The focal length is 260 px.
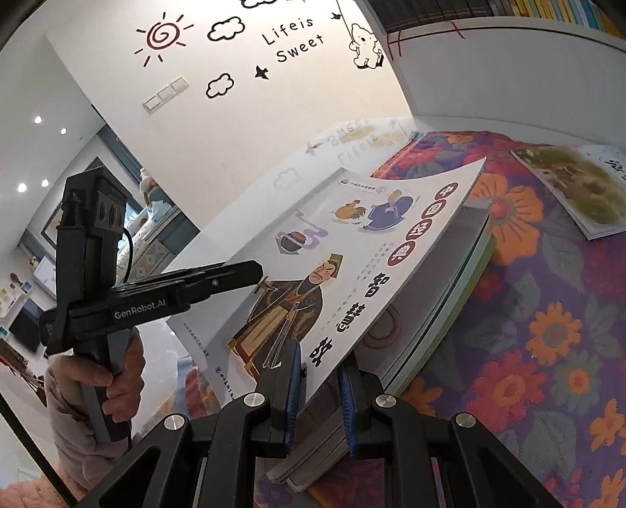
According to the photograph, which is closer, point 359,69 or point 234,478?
point 234,478

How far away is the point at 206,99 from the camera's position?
115.3 centimetres

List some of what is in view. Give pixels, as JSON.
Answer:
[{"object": "floral rug", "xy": [546, 343]}]

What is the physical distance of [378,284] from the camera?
13.2cm

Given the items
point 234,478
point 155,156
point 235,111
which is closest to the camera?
point 234,478

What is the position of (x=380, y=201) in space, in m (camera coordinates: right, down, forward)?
(0.053, -0.042, 0.201)

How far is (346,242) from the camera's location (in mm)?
188

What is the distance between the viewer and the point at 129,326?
117 millimetres

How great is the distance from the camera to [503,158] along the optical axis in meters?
0.234

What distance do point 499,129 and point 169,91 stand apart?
1.427 m

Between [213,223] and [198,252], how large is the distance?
9.4 cm

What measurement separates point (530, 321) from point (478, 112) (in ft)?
1.329

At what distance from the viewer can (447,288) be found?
0.459 ft

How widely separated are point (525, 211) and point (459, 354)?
0.148 meters

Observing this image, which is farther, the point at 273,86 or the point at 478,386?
the point at 273,86

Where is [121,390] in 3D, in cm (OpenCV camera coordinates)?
(-14.4, 9.6, 13.6)

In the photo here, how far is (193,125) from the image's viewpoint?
1.165 meters

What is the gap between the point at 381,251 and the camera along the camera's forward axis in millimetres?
155
